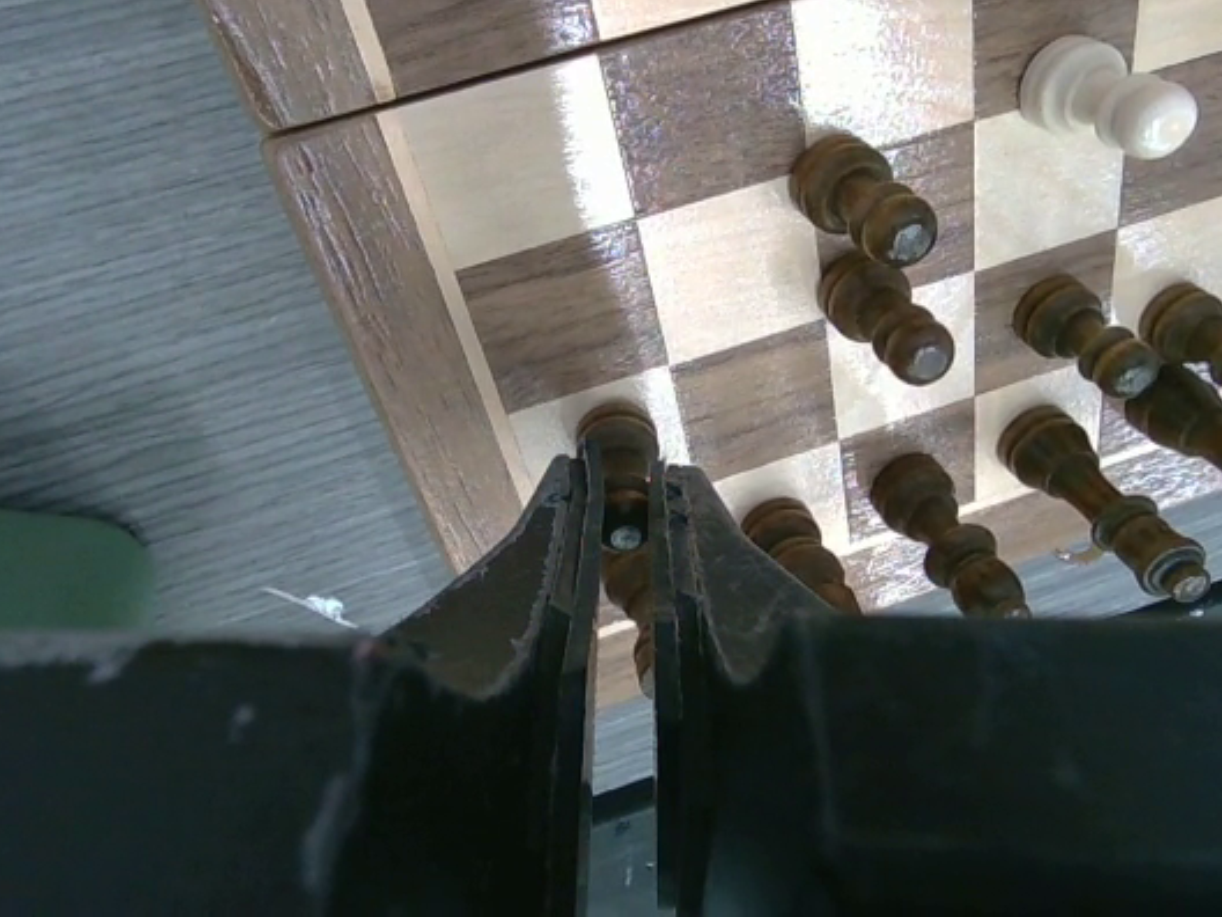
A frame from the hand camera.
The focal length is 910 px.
Operator: Which side of the photo is the pale pawn located at x=1077, y=84 on, right or left?
Robot: right
Operator: Suppose the dark brown pawn located at x=1047, y=452 gets flicked horizontally so it leaves the picture as soon as possible. Does it go right or left?
Robot: right
Operator: Once the picture is rotated 180 degrees, which would have the larger top-origin y pixel value, the dark brown pawn located at x=1047, y=452 or the pale pawn located at x=1077, y=84?
Robot: the pale pawn
